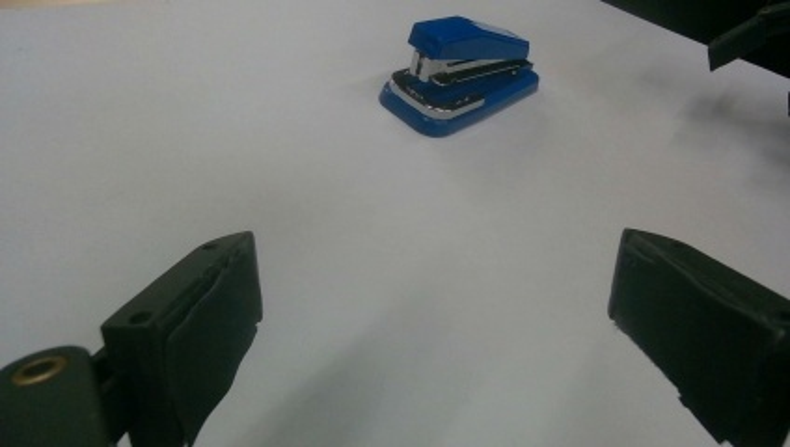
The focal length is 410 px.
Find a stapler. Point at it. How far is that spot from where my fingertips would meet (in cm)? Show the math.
Where the fingertips would meet: at (429, 250), depth ≈ 11.4 cm
Stapler: at (470, 75), depth ≈ 26.6 cm
Forward = object depth - fingertip depth = 26.6 - 11.4 = 15.2 cm
Right of the fingertips ≈ 4.0 cm
Down from the fingertips ≈ -10.5 cm
Total distance = √(forward² + right² + down²) = √(15.2² + 4.0² + (-10.5)²) = 18.9 cm
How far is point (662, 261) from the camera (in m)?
0.076
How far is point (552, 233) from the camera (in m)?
0.215
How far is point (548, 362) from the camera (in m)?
0.163
